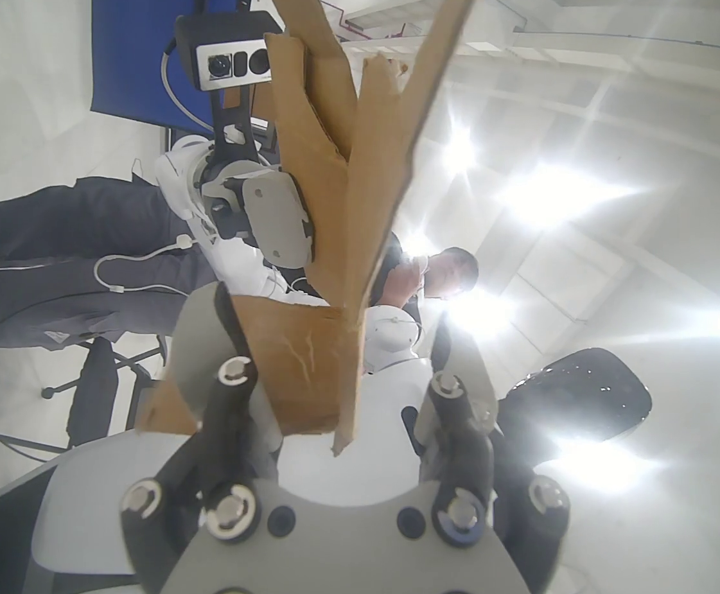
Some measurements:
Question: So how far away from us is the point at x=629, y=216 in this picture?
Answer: about 4.05 metres

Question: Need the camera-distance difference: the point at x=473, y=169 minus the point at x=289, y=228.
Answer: about 5.56 metres

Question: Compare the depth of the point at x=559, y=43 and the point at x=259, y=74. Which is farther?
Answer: the point at x=559, y=43

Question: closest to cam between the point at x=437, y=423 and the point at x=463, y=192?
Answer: the point at x=437, y=423

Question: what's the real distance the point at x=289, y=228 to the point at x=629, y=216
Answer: about 5.40 metres

